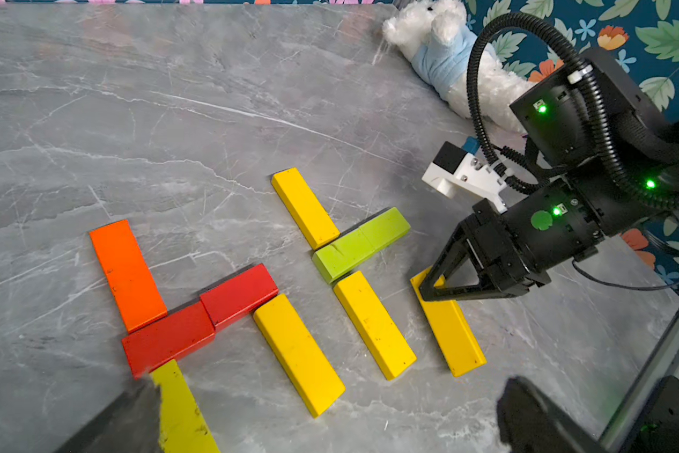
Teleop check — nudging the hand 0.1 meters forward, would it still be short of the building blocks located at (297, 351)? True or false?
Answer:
true
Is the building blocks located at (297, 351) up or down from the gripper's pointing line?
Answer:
down
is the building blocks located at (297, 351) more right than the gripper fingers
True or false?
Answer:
false
